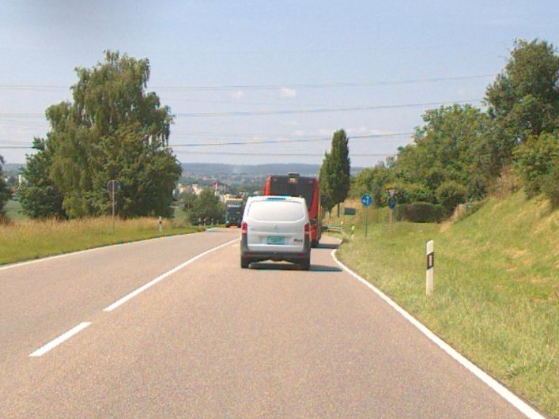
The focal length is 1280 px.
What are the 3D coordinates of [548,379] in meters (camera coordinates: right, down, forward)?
(2.32, 1.40, 10.95)

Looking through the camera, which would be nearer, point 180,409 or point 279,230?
point 180,409

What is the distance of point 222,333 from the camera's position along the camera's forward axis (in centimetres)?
1559

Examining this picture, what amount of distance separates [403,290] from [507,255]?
12.0m

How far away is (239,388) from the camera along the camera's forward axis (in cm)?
1081

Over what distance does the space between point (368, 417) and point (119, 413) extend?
1.84m

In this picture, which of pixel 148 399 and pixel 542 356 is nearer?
pixel 148 399

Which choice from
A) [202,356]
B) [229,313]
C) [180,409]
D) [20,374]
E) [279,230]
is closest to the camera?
[180,409]

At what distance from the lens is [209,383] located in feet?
36.4

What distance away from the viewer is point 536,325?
14669mm

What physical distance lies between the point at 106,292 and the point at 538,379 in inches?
510

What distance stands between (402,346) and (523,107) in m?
66.5

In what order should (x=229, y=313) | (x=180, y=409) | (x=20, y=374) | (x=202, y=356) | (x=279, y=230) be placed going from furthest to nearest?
(x=279, y=230)
(x=229, y=313)
(x=202, y=356)
(x=20, y=374)
(x=180, y=409)

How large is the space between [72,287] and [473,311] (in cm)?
915

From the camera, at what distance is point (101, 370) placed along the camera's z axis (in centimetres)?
1185

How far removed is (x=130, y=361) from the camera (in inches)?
495

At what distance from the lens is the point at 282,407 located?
9.83m

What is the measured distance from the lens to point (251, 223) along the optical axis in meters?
32.9

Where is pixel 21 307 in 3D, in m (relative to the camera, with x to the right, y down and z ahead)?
(-3.78, 1.38, 18.79)

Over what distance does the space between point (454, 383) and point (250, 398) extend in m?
2.08

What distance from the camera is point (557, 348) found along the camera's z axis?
12.5 meters

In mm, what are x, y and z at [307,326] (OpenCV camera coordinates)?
(375, 1482, 16880)
